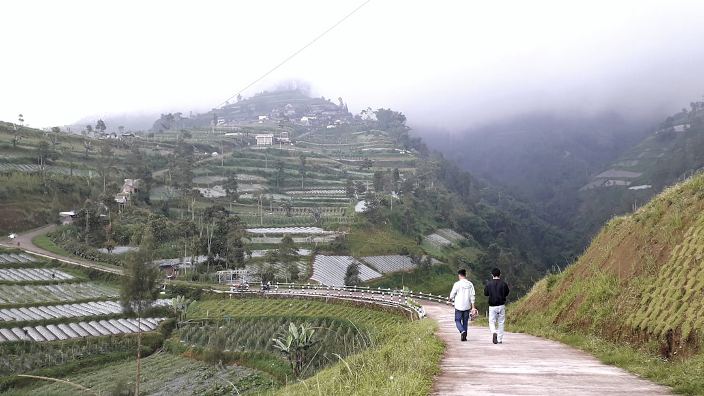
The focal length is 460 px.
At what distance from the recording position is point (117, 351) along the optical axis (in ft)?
98.6

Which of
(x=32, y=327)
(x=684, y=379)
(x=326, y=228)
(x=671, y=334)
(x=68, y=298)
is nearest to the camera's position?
(x=684, y=379)

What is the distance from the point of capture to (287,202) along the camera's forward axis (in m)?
70.4

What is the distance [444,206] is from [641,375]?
245 ft

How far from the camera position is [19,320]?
30344 mm

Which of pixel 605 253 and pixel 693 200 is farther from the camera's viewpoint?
pixel 605 253

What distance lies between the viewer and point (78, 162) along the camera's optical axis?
71562mm

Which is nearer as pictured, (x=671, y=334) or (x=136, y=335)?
(x=671, y=334)

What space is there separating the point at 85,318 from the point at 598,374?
35.2 metres

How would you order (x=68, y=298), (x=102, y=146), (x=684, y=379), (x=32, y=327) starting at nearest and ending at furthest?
(x=684, y=379) → (x=32, y=327) → (x=68, y=298) → (x=102, y=146)

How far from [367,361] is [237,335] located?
27.5 m

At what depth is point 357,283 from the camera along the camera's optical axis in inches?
1786

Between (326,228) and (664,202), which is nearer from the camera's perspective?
(664,202)

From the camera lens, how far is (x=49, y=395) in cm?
2300

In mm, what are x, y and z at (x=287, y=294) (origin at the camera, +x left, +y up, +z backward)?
(4921, -7419, -35531)

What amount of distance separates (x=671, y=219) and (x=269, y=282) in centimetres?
3650

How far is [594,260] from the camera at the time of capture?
12.1 meters

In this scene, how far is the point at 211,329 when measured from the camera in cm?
3259

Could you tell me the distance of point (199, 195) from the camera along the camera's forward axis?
67.8 m

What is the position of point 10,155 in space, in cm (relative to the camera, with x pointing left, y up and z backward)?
(4734, 591, -6419)

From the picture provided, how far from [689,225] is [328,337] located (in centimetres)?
2096

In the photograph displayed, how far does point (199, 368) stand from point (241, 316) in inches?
274

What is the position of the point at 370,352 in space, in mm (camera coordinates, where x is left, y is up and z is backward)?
(-301, -2499, -7516)
